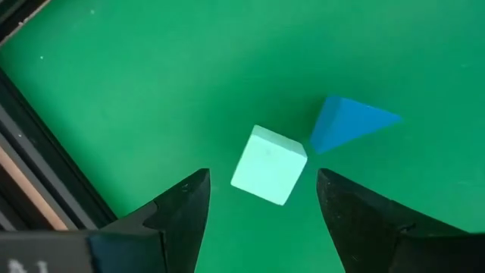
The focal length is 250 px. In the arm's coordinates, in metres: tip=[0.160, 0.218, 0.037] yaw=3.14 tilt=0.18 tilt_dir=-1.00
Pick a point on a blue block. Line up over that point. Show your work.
Blue block: at (349, 120)
Where the gripper would land: (267, 171)
Gap right in the image ≈ 0.037 m
Gap up in the image ≈ 0.027 m
Image right, in the arm's axes = (cos(yaw), sin(yaw)) = (cos(3.14), sin(3.14)) = (-1.000, 0.002)
Image up, in the arm's axes = (-sin(yaw), cos(yaw)) = (-0.002, -1.000)
Move = gap right × image right + gap up × image up = 0.037 × (-1.000, 0.002) + 0.027 × (-0.002, -1.000) = (-0.037, -0.027) m
New position = tip + move = (0.160, 0.218) + (-0.037, -0.027) = (0.123, 0.191) m
Distance to move = √((-0.037)² + (-0.027)²) = 0.046 m
Lined up to begin with (within 0.02 m)? 0.046 ≥ 0.02, so no
